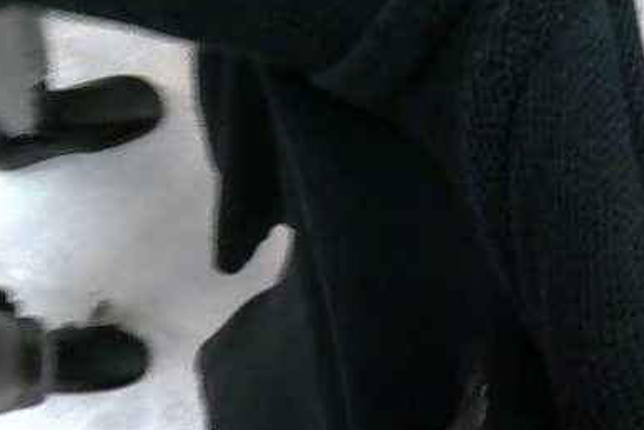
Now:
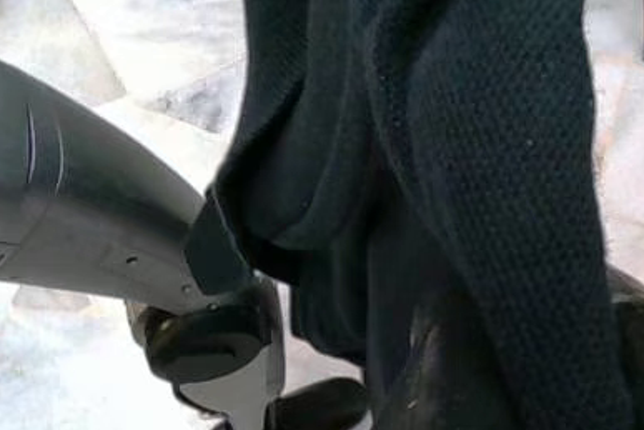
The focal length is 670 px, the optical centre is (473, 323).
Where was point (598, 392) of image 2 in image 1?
on the gripper
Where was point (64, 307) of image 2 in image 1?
out of view
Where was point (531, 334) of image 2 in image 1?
on the gripper
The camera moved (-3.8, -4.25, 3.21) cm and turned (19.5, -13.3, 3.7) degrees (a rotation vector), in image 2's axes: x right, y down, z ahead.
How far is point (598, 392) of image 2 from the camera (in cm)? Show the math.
Same point in image 1: it moves with the camera, so can't triangulate
Depth by eye ≈ 5.8 cm
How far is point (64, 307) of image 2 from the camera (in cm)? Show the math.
Same point in image 1: out of view, so can't triangulate
Depth by eye ≈ 80.9 cm
